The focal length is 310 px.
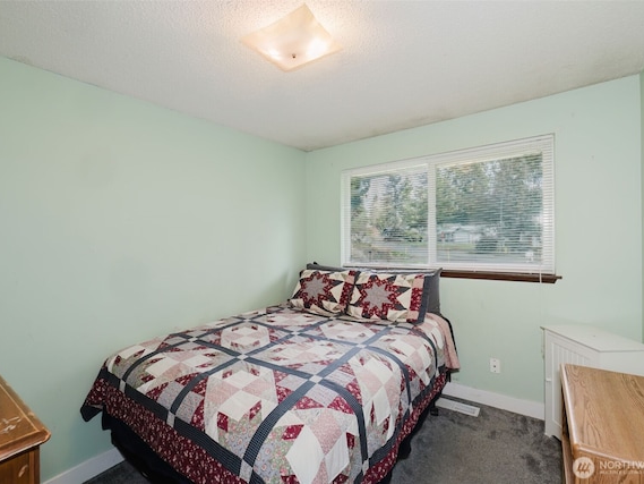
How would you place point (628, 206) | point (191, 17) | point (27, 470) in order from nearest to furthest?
1. point (27, 470)
2. point (191, 17)
3. point (628, 206)

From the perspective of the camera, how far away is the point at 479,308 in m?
2.51

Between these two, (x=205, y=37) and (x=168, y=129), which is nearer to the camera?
(x=205, y=37)

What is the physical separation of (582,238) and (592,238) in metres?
0.05

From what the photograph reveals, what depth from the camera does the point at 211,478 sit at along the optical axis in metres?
1.13

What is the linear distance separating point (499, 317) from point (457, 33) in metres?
1.96

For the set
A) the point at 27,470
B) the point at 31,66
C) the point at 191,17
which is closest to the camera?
the point at 27,470

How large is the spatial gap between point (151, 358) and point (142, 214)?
37.7 inches

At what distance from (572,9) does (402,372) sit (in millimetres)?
1839

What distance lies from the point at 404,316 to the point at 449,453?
0.85 meters

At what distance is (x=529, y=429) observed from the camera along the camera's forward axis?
7.10 feet

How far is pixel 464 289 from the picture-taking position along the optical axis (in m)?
2.57

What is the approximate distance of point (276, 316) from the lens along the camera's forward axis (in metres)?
2.50

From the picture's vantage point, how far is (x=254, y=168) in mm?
2895

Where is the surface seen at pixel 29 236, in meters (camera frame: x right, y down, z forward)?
(-1.56, -0.03, 1.63)

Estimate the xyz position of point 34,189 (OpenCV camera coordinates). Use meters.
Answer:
(-1.55, -0.28, 1.65)

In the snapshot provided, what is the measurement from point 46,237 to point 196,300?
1013 mm

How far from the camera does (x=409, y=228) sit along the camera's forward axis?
2898 mm

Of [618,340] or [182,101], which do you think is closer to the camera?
[618,340]

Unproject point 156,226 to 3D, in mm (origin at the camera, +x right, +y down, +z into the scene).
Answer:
(-1157, -111, 2159)

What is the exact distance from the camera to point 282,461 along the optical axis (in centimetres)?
100

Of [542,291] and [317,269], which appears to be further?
[317,269]

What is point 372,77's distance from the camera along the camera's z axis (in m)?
1.91
